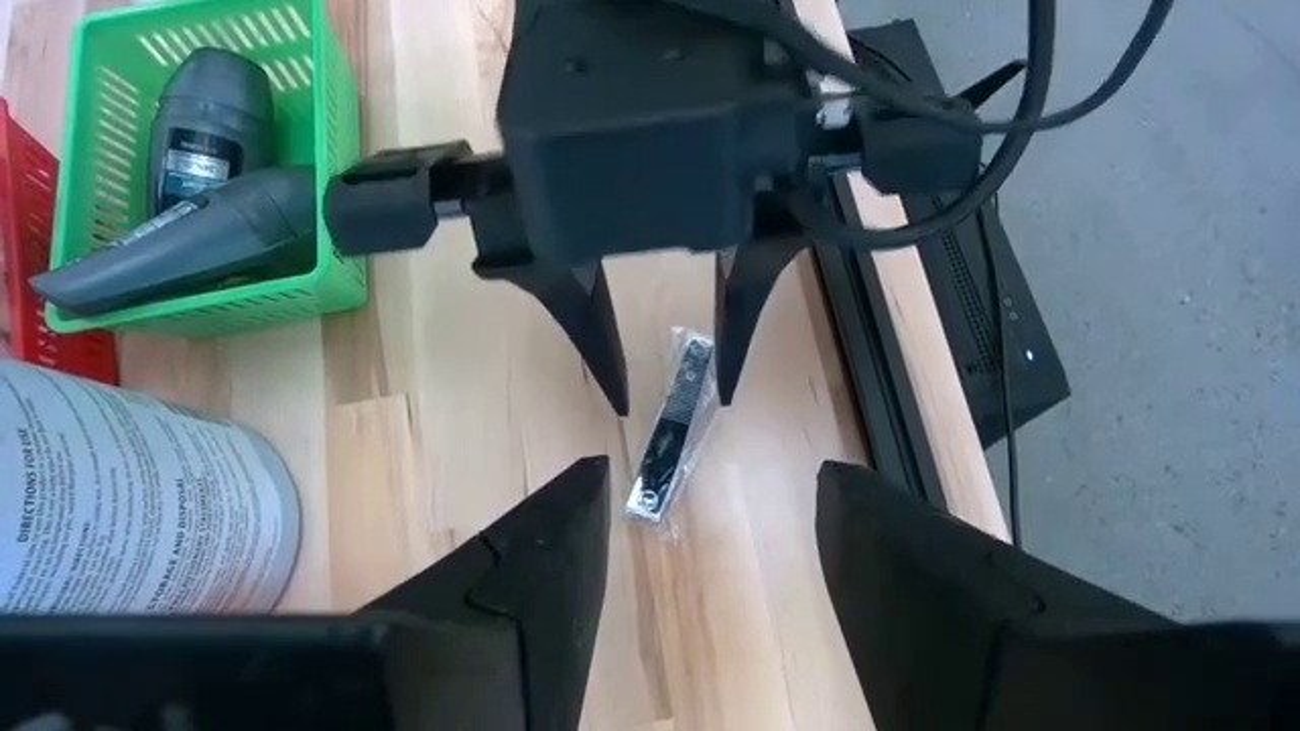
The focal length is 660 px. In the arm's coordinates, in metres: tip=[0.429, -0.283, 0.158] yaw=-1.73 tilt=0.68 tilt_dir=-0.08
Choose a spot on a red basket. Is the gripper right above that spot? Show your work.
Red basket: at (78, 354)
Going straight down, the gripper lands at: (702, 541)
Error right in the picture ≈ -0.267 m
Error up in the picture ≈ 0.075 m
Picture right, in the arm's axes = (cos(yaw), sin(yaw)) = (cos(-1.73), sin(-1.73)) = (-0.159, -0.987)
Picture up, in the arm's axes = (-sin(yaw), cos(yaw)) = (0.987, -0.159)
Move = error right × picture right + error up × picture up = -0.267 × (-0.159, -0.987) + 0.075 × (0.987, -0.159) = (0.116, 0.252) m
New position = tip + move = (0.429, -0.283) + (0.116, 0.252) = (0.545, -0.031) m
Length of the move = √(0.116² + 0.252²) = 0.277 m
Lined up (within 0.02 m)? 0.277 ≥ 0.02, so no
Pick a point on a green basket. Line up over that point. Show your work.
Green basket: at (133, 43)
Going straight down, the gripper lands at: (702, 541)
Error right in the picture ≈ -0.258 m
Error up in the picture ≈ 0.217 m
Picture right, in the arm's axes = (cos(yaw), sin(yaw)) = (cos(-1.73), sin(-1.73)) = (-0.159, -0.987)
Picture up, in the arm's axes = (-sin(yaw), cos(yaw)) = (0.987, -0.159)
Move = error right × picture right + error up × picture up = -0.258 × (-0.159, -0.987) + 0.217 × (0.987, -0.159) = (0.255, 0.220) m
New position = tip + move = (0.429, -0.283) + (0.255, 0.220) = (0.684, -0.063) m
Length of the move = √(0.255² + 0.220²) = 0.337 m
Lined up to begin with (within 0.02 m)? 0.337 ≥ 0.02, so no
